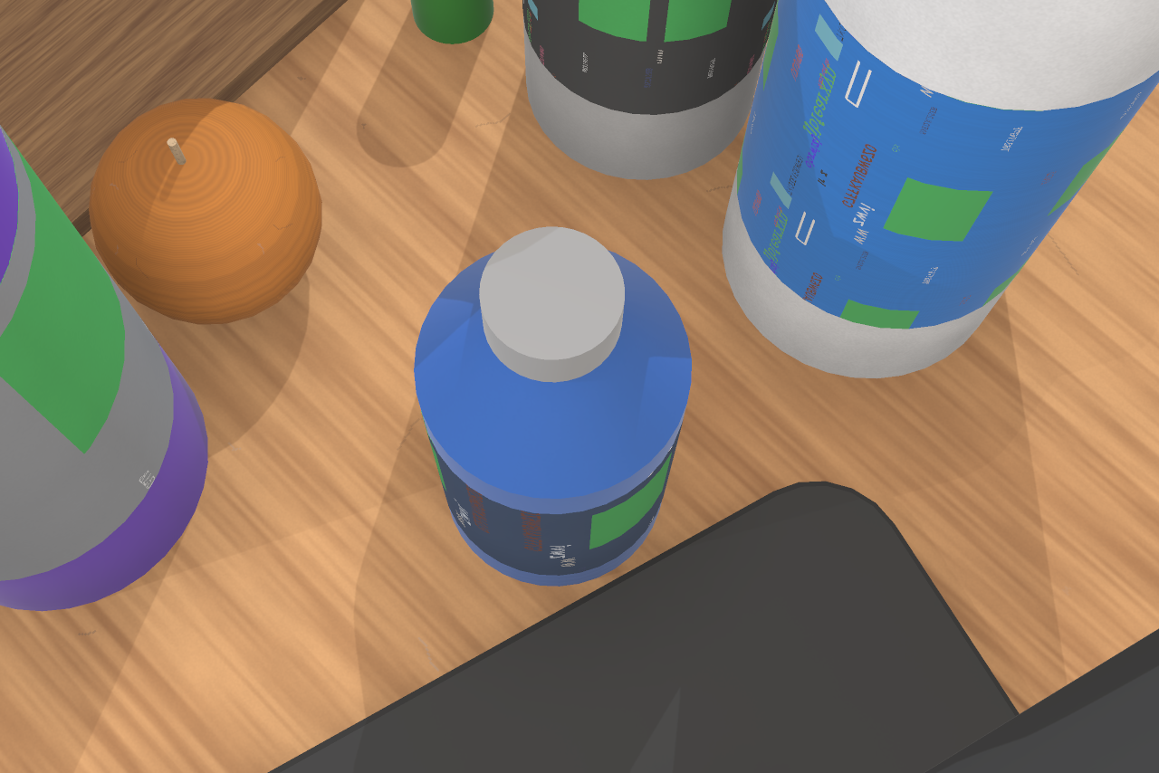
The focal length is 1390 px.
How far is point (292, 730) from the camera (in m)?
0.388
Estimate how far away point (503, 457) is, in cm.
30.9
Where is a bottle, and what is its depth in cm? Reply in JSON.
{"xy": [553, 404], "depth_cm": 29.9}
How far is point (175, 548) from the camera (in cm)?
40.5
